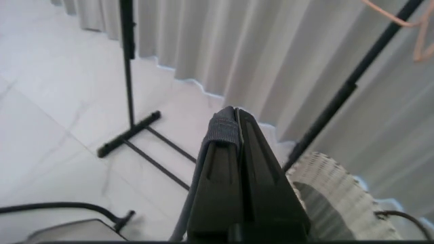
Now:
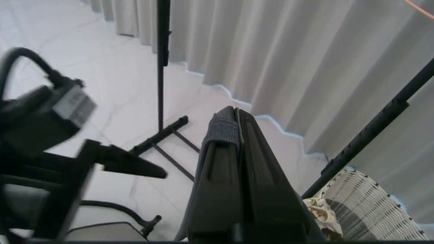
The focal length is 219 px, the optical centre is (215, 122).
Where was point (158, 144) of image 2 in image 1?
[130, 140]
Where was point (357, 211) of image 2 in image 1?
[323, 191]
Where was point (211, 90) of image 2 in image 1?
[183, 84]
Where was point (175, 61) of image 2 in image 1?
[145, 56]
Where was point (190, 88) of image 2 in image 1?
[162, 83]
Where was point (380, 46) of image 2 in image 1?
[339, 36]
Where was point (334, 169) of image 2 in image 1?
[298, 152]
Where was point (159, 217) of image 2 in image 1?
[133, 213]
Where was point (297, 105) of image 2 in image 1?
[267, 96]
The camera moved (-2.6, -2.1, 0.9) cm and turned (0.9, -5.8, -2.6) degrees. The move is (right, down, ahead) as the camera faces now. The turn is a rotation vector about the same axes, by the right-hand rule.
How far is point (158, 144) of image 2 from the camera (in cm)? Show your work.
In image 1: (130, 140)
Lens distortion: small
Corrected for the turn = (130, 140) rotated by (-0.9, 5.8, 2.6) degrees = (154, 140)
Disparity in x = 154 - 158 = -4 px, too small to triangulate
Depth: about 115.6 cm
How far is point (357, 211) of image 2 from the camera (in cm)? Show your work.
In image 1: (323, 191)
Lens distortion: small
Corrected for the turn = (323, 191) rotated by (-0.9, 5.8, 2.6) degrees = (349, 205)
Disparity in x = 349 - 357 = -8 px, too small to triangulate
Depth: about 72.5 cm
